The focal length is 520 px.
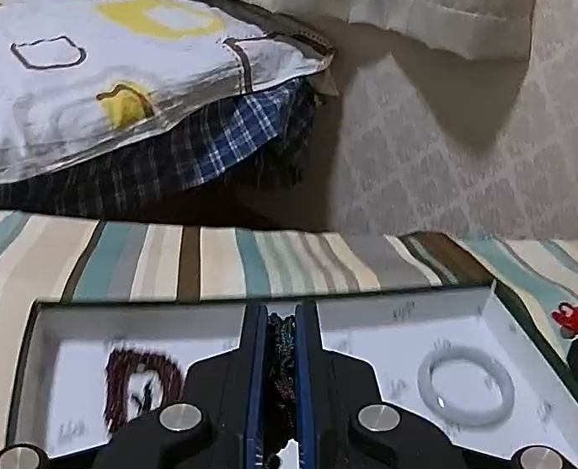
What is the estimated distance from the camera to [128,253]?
41.0 centimetres

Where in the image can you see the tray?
(560, 362)

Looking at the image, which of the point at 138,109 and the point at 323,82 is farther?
the point at 323,82

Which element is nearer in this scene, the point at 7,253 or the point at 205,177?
the point at 7,253

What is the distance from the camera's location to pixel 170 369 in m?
0.30

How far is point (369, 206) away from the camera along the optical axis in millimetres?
1085

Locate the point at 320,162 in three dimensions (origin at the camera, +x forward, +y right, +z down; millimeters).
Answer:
(1114, 68, -156)

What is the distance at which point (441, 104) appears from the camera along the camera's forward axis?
899 mm

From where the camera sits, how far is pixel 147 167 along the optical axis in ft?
2.54

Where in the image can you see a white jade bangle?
(465, 383)

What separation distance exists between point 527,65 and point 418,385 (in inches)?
26.33

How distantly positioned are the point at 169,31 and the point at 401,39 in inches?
16.53

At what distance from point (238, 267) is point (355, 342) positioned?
111mm

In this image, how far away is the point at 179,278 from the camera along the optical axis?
379mm

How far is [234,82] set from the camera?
0.82 metres

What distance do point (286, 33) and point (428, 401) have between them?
2.784 ft

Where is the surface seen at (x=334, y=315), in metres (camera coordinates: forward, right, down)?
(0.352, 0.031, 0.055)

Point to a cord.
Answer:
[281,378]

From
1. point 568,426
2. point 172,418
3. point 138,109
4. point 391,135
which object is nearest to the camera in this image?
point 172,418

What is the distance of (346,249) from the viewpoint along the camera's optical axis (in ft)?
1.56
